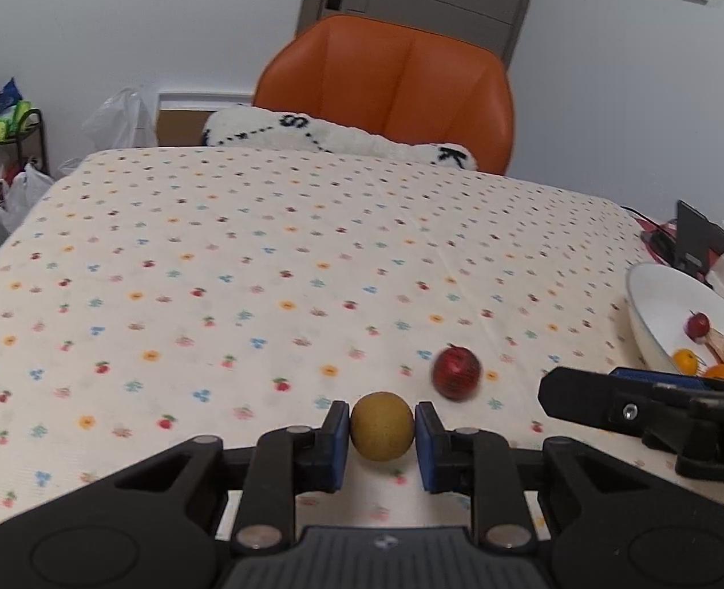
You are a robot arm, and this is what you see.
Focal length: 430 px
Distance of the surface at column 31, row 340 from the lens, in centimeters? Number only.
17
Has the surface at column 604, row 74 got more than 200 cm of space between it and the camera? True or false?
false
Let me know the depth of the surface at column 54, row 464. [centimeters] Number only.
13
What depth does the camera see the surface at column 542, row 348 at, in centimeters? Number only.
25
